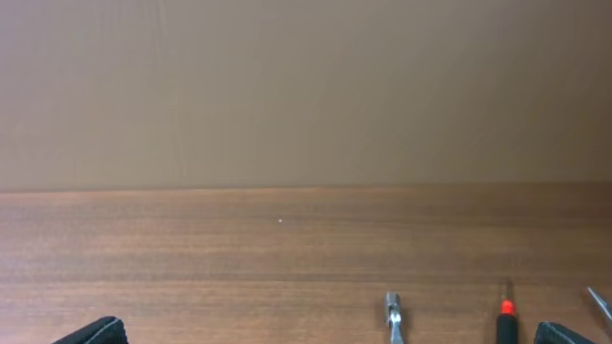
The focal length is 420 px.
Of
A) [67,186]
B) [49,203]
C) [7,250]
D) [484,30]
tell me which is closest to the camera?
[7,250]

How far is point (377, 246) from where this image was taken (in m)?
0.476

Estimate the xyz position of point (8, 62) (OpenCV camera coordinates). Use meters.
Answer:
(-0.406, -0.150, 0.594)

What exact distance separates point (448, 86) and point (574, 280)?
0.298 metres

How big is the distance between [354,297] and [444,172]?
309 millimetres

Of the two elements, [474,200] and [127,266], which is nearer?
[127,266]

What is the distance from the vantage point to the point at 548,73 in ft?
1.842

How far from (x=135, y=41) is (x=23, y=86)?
17.9 centimetres

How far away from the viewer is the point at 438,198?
1.918ft

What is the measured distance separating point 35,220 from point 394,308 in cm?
49.5

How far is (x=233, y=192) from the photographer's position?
0.631 meters

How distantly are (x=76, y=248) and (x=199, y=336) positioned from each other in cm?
23.6

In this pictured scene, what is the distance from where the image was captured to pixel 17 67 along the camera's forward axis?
0.596 m

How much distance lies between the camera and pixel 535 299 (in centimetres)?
37.8

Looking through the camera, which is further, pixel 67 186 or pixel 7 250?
pixel 67 186

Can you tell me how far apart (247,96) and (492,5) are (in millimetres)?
348

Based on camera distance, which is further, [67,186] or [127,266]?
[67,186]

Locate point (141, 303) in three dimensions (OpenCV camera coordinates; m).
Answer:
(-0.157, 0.127, 0.402)

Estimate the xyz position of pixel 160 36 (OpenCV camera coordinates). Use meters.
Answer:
(-0.192, -0.180, 0.570)

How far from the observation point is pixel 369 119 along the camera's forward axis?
601 mm

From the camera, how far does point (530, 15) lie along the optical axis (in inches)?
21.06

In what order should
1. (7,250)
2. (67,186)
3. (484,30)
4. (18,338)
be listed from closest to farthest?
1. (18,338)
2. (7,250)
3. (484,30)
4. (67,186)

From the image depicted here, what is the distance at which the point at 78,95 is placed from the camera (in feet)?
1.994
